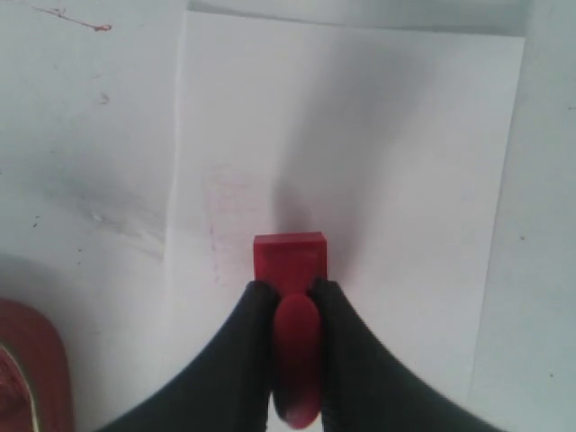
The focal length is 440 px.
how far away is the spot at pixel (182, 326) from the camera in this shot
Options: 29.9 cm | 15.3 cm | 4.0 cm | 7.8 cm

15.3 cm

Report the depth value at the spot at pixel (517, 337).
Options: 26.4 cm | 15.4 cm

15.4 cm

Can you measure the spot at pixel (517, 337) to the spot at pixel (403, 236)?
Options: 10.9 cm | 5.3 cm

5.3 cm

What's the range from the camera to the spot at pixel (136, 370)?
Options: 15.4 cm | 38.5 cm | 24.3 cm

15.4 cm

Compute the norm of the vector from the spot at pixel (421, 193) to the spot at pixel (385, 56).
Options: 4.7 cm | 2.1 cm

4.7 cm

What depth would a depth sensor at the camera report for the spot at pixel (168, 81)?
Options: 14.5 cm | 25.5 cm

14.5 cm

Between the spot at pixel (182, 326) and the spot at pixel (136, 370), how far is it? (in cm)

2.2 cm

